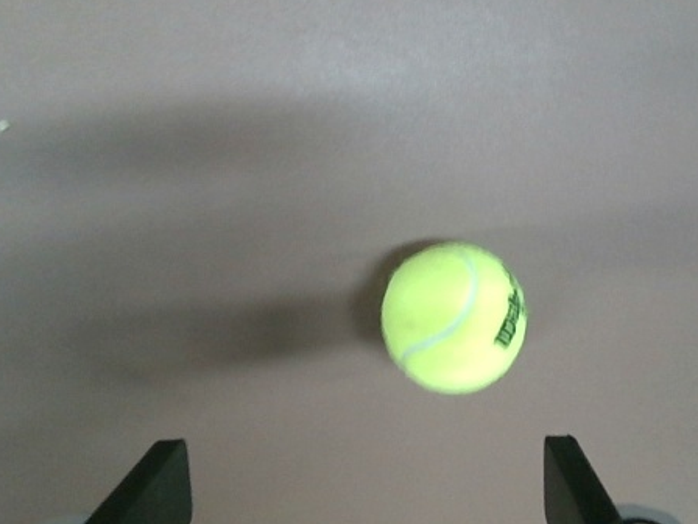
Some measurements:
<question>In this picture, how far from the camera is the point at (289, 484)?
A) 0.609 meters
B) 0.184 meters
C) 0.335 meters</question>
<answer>C</answer>
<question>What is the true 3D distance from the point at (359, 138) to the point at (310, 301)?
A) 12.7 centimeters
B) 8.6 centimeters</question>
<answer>B</answer>
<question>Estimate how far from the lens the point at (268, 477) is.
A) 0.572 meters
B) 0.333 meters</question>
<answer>B</answer>
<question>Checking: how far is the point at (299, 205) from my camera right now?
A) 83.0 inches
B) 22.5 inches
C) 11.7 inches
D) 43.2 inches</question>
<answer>C</answer>
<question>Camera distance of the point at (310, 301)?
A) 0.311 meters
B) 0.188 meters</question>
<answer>A</answer>
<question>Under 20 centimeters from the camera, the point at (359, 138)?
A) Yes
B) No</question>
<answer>B</answer>
